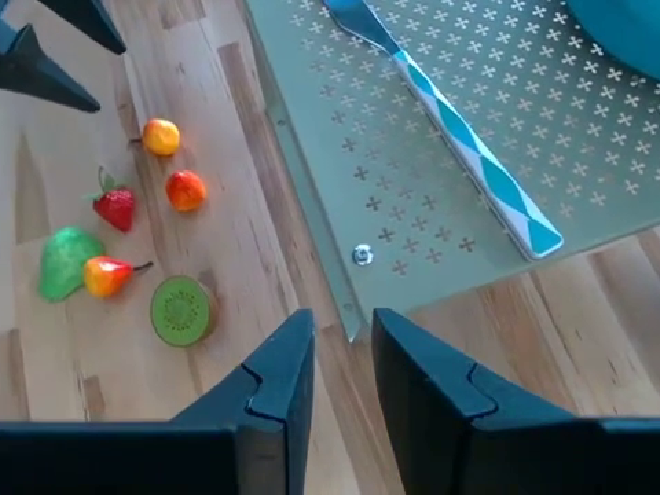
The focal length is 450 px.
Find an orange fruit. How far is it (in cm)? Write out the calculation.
Pixel: (158, 131)
Opposite edges: (144, 134), (179, 141)
Size in the image = sqrt((179 - 144)^2 + (141 - 134)^2) = 36 px
Physical size ≈ 2.8 cm
Distance = focal length * physical size / size in the image = 450 * 2.8 / 36 = 35.0 cm
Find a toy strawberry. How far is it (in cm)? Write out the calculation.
Pixel: (113, 201)
Opposite edges: (100, 216), (124, 186)
Size in the image = sqrt((124 - 100)^2 + (216 - 186)^2) = 38 px
Physical size ≈ 3.0 cm
Distance = focal length * physical size / size in the image = 450 * 3.0 / 38 = 35.5 cm
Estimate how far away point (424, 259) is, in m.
0.19
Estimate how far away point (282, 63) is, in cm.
22.7
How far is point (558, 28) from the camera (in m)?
0.22
